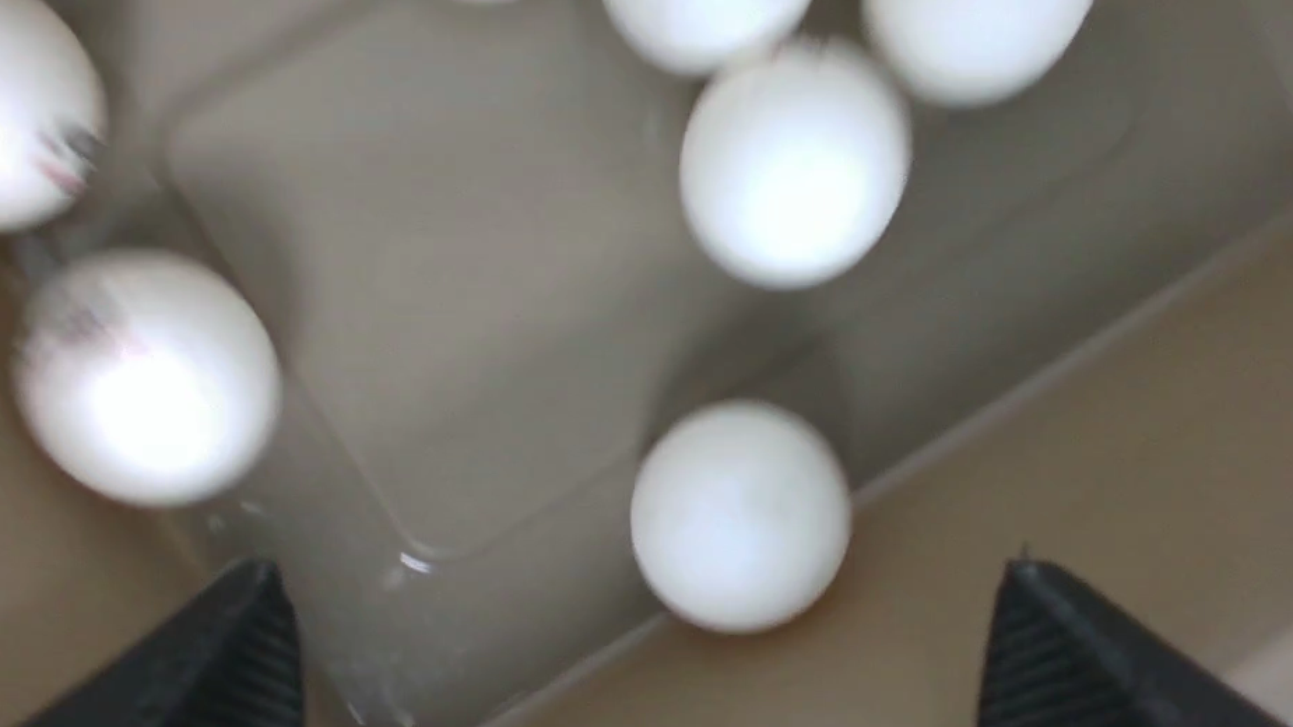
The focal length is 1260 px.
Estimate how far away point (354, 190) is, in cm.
24.7
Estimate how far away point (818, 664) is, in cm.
23.0
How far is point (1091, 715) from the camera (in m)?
0.096
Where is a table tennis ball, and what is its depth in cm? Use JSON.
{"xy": [740, 505], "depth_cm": 22.6}
